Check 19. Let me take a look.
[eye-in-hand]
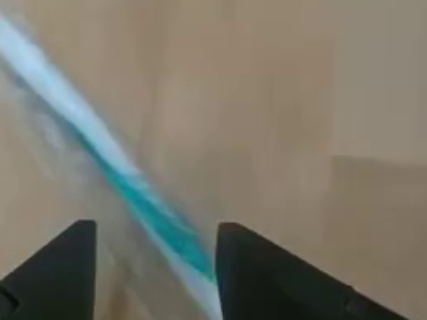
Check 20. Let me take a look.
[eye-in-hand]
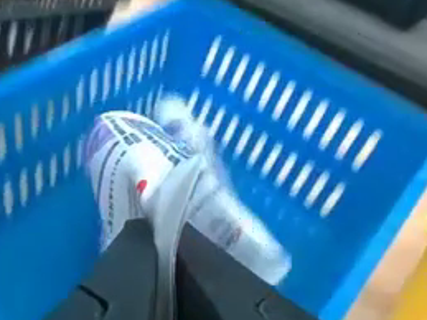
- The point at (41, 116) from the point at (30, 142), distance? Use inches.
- Somewhere around 0.4 inches.
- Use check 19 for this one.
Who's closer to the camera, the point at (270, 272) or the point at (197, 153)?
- Pretty sure it's the point at (270, 272).
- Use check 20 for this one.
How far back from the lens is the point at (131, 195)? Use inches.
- Around 4.5 inches.
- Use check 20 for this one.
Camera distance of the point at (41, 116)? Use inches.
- I'd say 6.7 inches.
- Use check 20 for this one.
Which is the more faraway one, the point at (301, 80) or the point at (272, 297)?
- My answer is the point at (301, 80).
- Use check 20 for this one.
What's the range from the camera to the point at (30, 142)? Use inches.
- About 6.8 inches from the camera.
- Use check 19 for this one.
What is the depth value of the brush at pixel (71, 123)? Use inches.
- It's about 5.5 inches away.
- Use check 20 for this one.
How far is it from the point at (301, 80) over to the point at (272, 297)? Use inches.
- 5.5 inches or so.
